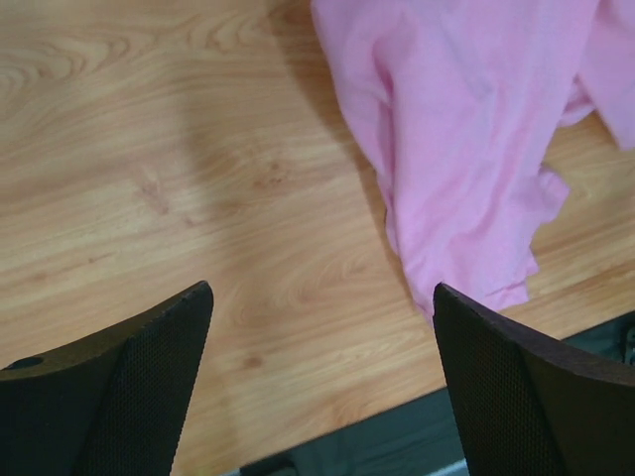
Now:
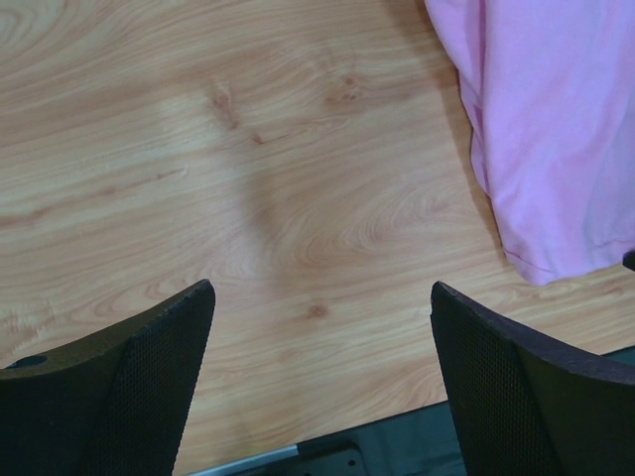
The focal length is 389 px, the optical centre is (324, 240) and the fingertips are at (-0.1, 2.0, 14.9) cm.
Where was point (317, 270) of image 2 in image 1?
[251, 329]
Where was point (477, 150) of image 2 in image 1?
[390, 224]
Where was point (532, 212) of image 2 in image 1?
[435, 274]
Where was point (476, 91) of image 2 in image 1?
[388, 184]
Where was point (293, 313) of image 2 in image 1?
[230, 366]
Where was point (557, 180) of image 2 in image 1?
[454, 252]
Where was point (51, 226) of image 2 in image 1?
out of view
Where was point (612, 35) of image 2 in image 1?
[499, 141]
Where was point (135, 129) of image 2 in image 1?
[61, 218]
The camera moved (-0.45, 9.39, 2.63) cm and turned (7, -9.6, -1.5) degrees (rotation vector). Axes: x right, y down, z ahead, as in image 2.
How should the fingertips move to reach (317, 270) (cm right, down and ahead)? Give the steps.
In image 1: (251, 329)
Lens distortion: small
Corrected for the turn = (251, 329) rotated by (-7, 9.6, 1.5) degrees = (313, 378)
Disparity in y = 378 - 270 = 108 px
Pixels from centre = 378 - 240 = 138 px
Depth = (focal length × move down - pixels from centre × move ahead) / disparity = (389 × 9.39 - 138 × 2.63) / 108 = (3652.71 - 362.94) / 108 = 3289.77 / 108 = 30.5 cm
Right of the camera = (x - centre x) × depth / focal length = (317 - 324) × 30.5 / 389 = -0.5 cm
Down from the camera = (y - centre y) × depth / focal length = (270 - 240) × 30.5 / 389 = 2.4 cm
Offset = (right, down, depth) - fingertips = (-0.5, 2.4, 30.5) - (-0.1, 2.0, 14.9) = (-0.4, 0.4, 15.6) cm
If I closed now, would that point be between the fingertips? no
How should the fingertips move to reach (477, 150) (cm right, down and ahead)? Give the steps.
In image 1: (390, 224)
Lens distortion: small
Corrected for the turn = (390, 224) rotated by (-7, 9.6, 1.5) degrees = (460, 275)
Disparity in y = 275 - 150 = 125 px
Pixels from centre = 275 - 240 = 35 px
Depth = (focal length × move down - pixels from centre × move ahead) / disparity = (389 × 9.39 - 35 × 2.63) / 125 = (3652.71 - 92.05) / 125 = 3560.66 / 125 = 28.5 cm
Right of the camera = (x - centre x) × depth / focal length = (477 - 324) × 28.5 / 389 = 11.2 cm
Down from the camera = (y - centre y) × depth / focal length = (150 - 240) × 28.5 / 389 = -6.6 cm
Offset = (right, down, depth) - fingertips = (11.2, -6.6, 28.5) - (-0.1, 2.0, 14.9) = (11.3, -8.6, 13.6) cm
If I closed now, would that point be between the fingertips? no
